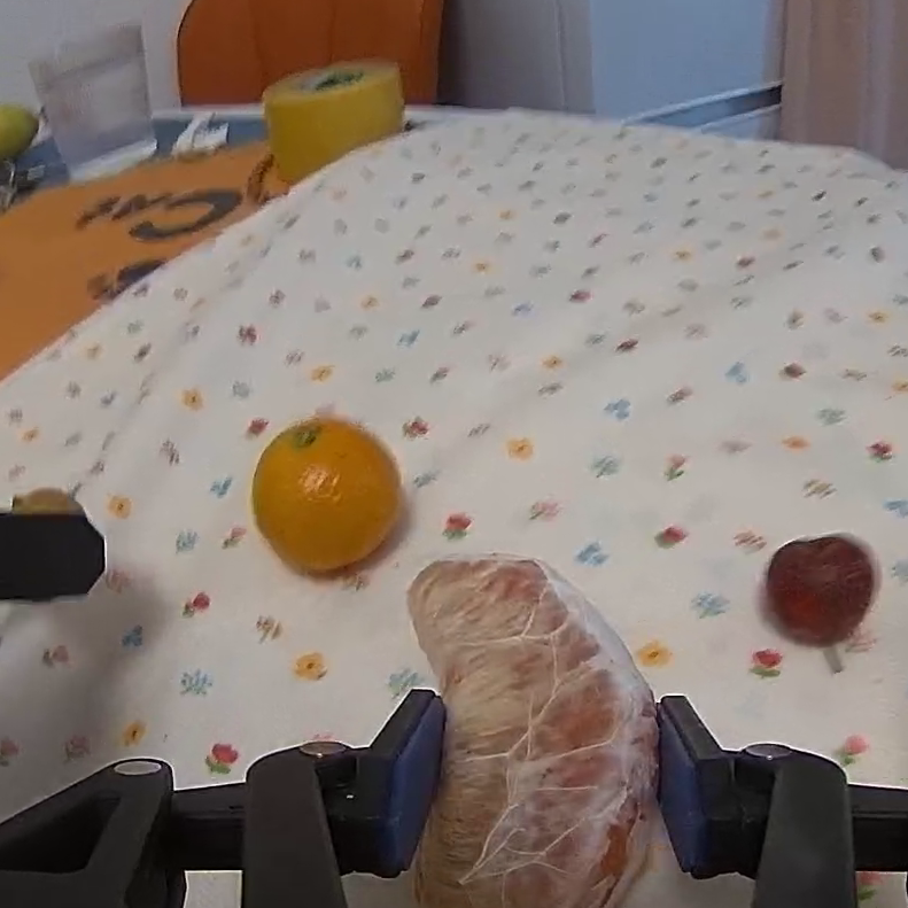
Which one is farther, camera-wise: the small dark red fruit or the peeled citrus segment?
The small dark red fruit.
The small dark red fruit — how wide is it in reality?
Somewhere near 0.026m.
